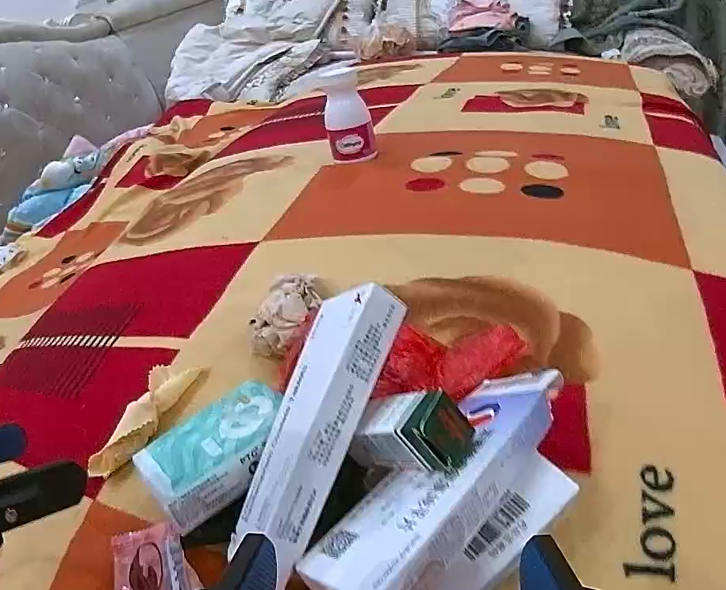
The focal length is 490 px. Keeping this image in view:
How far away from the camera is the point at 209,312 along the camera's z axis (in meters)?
0.359

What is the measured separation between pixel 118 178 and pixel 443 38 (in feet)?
3.208

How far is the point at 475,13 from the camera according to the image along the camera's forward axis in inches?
49.36

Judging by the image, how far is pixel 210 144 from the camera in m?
0.996

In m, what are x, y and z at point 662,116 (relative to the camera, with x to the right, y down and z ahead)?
(0.394, -0.275, 0.556)

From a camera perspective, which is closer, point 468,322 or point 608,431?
point 608,431

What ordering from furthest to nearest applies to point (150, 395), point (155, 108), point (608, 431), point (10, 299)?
1. point (155, 108)
2. point (10, 299)
3. point (150, 395)
4. point (608, 431)

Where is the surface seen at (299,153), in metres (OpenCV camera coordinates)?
(-0.078, -0.178, 0.589)

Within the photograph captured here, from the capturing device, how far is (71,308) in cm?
43.7

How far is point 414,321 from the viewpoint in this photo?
11.71 inches

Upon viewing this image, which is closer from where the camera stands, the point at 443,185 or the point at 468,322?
the point at 468,322

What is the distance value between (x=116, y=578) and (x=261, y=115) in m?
1.083

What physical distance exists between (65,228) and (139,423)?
0.808 metres

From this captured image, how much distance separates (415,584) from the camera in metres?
0.126

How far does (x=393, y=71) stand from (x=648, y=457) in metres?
0.897

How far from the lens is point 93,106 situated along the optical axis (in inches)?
50.40

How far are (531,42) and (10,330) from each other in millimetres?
1441

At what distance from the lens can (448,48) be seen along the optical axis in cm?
127.8

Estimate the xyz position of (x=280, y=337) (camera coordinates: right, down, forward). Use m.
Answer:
(-0.046, 0.023, 0.271)

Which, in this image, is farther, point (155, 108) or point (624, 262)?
point (155, 108)

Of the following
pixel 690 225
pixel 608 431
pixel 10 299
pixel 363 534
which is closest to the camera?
pixel 363 534

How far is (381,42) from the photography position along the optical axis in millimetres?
1397

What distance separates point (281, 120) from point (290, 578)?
0.720 metres
